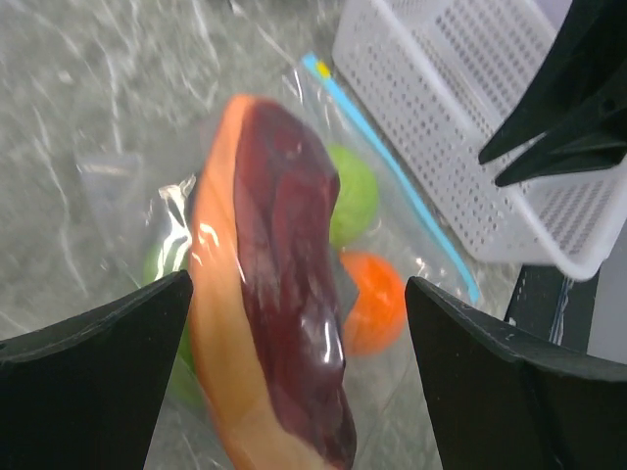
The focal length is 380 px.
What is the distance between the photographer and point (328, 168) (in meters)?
0.241

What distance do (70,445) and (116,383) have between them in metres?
0.018

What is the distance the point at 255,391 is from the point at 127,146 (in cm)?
19.8

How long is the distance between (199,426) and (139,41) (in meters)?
0.295

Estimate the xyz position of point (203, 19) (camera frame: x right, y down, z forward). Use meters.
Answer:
(-0.099, -0.199, 0.346)

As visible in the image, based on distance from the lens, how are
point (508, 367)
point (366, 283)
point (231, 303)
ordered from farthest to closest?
point (366, 283), point (231, 303), point (508, 367)

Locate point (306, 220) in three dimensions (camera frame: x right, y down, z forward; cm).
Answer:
(-0.3, -1.0, 22.0)

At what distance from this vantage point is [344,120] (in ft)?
1.256

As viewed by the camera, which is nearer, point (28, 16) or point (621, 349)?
point (28, 16)

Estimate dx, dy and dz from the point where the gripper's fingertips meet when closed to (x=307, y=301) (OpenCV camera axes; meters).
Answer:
(0.003, 0.017, 0.058)

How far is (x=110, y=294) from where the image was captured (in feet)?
0.795

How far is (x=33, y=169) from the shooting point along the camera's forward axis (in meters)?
0.244

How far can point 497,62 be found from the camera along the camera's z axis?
475 mm

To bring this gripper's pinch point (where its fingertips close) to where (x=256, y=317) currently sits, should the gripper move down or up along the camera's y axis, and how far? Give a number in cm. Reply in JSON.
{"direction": "down", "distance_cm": 2.3}

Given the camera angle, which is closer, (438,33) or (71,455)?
(71,455)

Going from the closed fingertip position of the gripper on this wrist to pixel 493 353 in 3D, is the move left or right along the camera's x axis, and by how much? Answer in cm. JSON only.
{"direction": "right", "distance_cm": 4.3}

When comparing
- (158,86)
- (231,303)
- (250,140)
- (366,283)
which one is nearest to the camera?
(231,303)

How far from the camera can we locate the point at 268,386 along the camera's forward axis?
0.191m

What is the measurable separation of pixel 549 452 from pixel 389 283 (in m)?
0.217

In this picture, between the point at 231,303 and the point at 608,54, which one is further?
the point at 608,54

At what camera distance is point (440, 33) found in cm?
49.2

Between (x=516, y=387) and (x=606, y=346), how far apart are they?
1.777 feet

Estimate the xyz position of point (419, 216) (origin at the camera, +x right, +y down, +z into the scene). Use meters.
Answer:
(0.111, -0.021, 0.394)

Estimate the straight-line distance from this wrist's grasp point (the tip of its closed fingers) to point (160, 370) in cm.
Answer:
5.7

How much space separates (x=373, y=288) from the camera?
27.2 centimetres

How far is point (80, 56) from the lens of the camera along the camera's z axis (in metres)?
0.282

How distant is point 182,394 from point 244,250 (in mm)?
110
